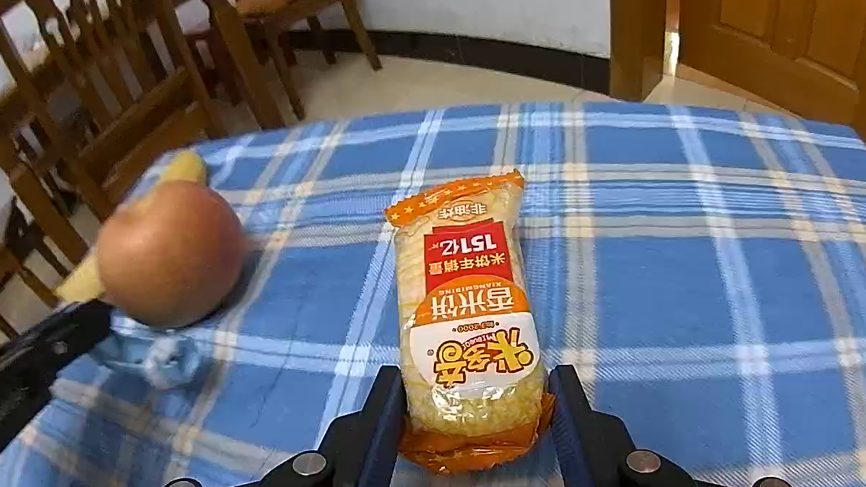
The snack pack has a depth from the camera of 11.5 cm.
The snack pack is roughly 3.6 cm across.
